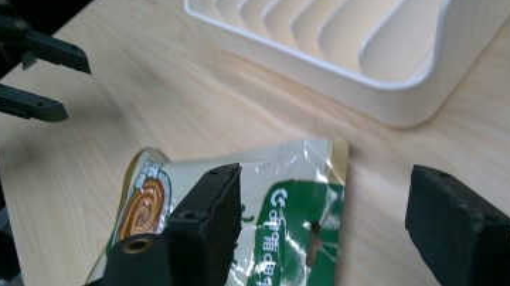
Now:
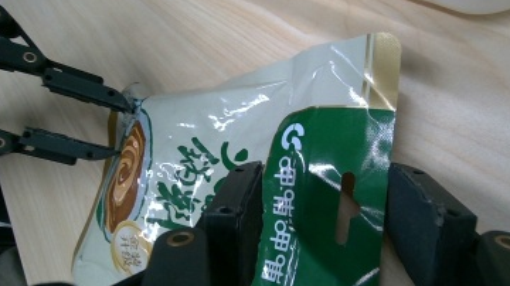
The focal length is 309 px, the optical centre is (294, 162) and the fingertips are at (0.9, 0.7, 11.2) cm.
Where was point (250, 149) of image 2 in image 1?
[246, 204]
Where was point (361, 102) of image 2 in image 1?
[324, 179]
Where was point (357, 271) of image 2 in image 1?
out of view
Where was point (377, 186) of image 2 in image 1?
[333, 231]
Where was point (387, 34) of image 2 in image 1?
[340, 139]
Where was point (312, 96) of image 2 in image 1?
[292, 172]
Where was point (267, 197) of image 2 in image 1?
[259, 237]
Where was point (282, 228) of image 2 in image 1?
[269, 259]
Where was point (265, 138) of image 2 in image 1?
[258, 197]
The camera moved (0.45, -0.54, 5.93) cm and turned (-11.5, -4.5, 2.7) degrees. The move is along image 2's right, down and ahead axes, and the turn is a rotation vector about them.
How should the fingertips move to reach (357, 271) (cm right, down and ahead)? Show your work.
Match in image 1: out of view, so can't triangulate
Depth ≈ 10.8 cm
Right of the camera = (x - centre x) * depth / focal length = (357 - 294) * 10.8 / 309 = 2.2 cm
Down from the camera = (y - centre y) * depth / focal length = (271 - 162) * 10.8 / 309 = 3.8 cm
From the fingertips = (right, down, depth) - fingertips = (2.2, 3.8, 10.8) - (0.9, 0.7, 11.2) = (1.3, 3.1, -0.4) cm
Between the fingers? no
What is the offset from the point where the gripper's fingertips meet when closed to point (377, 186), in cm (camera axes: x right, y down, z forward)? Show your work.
Match in image 1: (333, 231)
Lens distortion: small
Corrected for the turn = (333, 231) rotated by (11.5, 4.5, -2.7) degrees = (359, 166)
Parallax in y = 166 - 186 = -20 px
Pixels from centre = 166 - 162 = 4 px
Depth = (focal length * move down - pixels from centre * move ahead) / parallax = (309 * (-0.54) - 4 * 5.93) / (-20) = (-166.86 - 23.72) / (-20) = -190.58 / (-20) = 9.5 cm
Right of the camera = (x - centre x) * depth / focal length = (377 - 294) * 9.5 / 309 = 2.6 cm
Down from the camera = (y - centre y) * depth / focal length = (186 - 162) * 9.5 / 309 = 0.7 cm
From the fingertips = (right, down, depth) - fingertips = (2.6, 0.7, 9.5) - (0.9, 0.7, 11.2) = (1.7, 0.0, -1.7) cm
Between the fingers? yes
